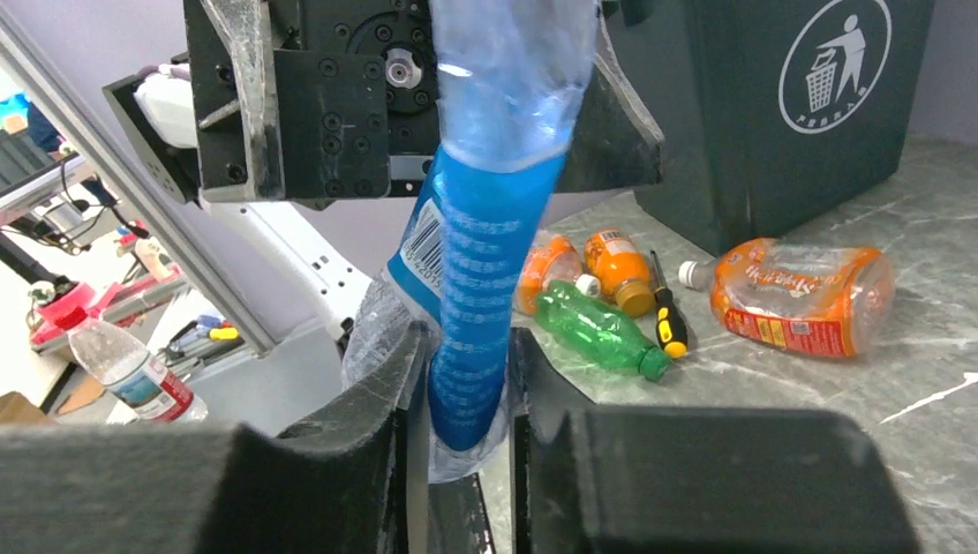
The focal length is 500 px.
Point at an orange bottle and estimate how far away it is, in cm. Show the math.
Location: (616, 262)
Edge pixels: (601, 286), (644, 258)
Apparent size = √((644 − 601)² + (286 − 258)²) = 51 px
Physical size ≈ 6.0 cm
Depth = focal length × physical size / apparent size = 500 × 6.0 / 51 = 58.8 cm
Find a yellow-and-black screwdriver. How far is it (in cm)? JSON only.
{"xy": [670, 323], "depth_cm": 52.3}
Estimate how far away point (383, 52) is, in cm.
18.3
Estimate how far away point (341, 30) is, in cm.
17.8
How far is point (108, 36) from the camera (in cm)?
58.5
